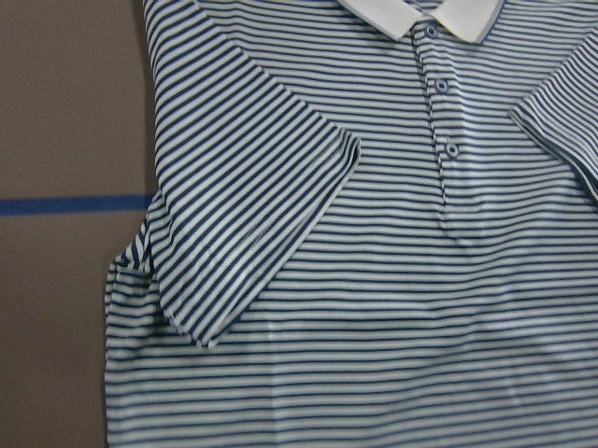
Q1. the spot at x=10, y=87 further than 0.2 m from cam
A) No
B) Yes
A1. B

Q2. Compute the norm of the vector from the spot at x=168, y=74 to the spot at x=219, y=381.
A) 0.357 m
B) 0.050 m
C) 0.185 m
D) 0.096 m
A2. C

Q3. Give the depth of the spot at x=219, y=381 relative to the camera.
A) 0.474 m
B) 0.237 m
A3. B

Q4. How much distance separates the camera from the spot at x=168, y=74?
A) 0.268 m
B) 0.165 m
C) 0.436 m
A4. A

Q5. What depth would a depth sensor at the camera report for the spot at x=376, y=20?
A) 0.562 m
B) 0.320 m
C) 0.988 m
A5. B

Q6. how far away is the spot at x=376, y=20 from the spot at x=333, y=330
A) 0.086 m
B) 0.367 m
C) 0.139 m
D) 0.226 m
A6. D

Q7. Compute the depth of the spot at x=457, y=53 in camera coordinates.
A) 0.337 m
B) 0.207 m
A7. A

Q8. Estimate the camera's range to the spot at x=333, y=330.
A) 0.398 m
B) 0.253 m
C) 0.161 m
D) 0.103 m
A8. B

